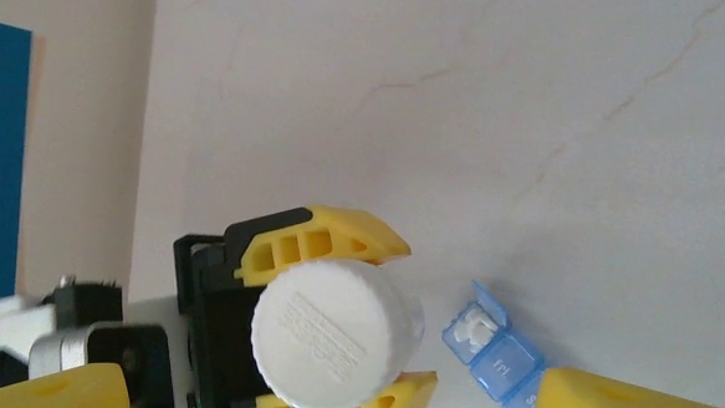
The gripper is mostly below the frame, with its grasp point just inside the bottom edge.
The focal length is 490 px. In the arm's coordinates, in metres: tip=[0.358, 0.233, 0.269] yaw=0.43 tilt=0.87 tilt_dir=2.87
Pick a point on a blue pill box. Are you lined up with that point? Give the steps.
Blue pill box: at (507, 366)
Spot straight below the gripper: (625, 291)
Error right in the picture ~ -0.063 m
Error up in the picture ~ -0.050 m
Picture right, in the arm's axes = (cos(yaw), sin(yaw)) = (cos(0.43), sin(0.43)) = (0.909, 0.417)
Picture up, in the arm's axes = (-sin(yaw), cos(yaw)) = (-0.417, 0.909)
Move = error right * picture right + error up * picture up = -0.063 * (0.909, 0.417) + (-0.050) * (-0.417, 0.909) = (-0.036, -0.072) m
Target = tip + move = (0.358, 0.233) + (-0.036, -0.072) = (0.322, 0.161) m
Distance to move = sqrt((-0.036)**2 + (-0.072)**2) = 0.080 m
Lined up (within 0.02 m)? 0.080 >= 0.02, so no
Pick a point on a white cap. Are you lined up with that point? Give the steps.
White cap: at (336, 331)
Spot straight below the gripper: (625, 291)
Error right in the picture ~ -0.021 m
Error up in the picture ~ 0.004 m
Picture right, in the arm's axes = (cos(yaw), sin(yaw)) = (cos(0.43), sin(0.43)) = (0.909, 0.417)
Picture up, in the arm's axes = (-sin(yaw), cos(yaw)) = (-0.417, 0.909)
Move = error right * picture right + error up * picture up = -0.021 * (0.909, 0.417) + 0.004 * (-0.417, 0.909) = (-0.021, -0.005) m
Target = tip + move = (0.358, 0.233) + (-0.021, -0.005) = (0.337, 0.228) m
Distance to move = sqrt((-0.021)**2 + (-0.005)**2) = 0.022 m
Lined up (within 0.02 m)? 0.022 >= 0.02, so no
